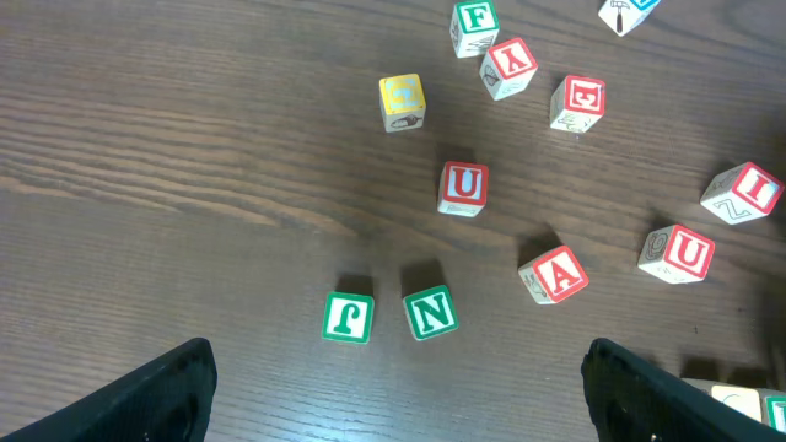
how far is the green-edged block near column 430, row 308 away from the gripper tips
Give it in cm. Just the number.
Answer:
16.5
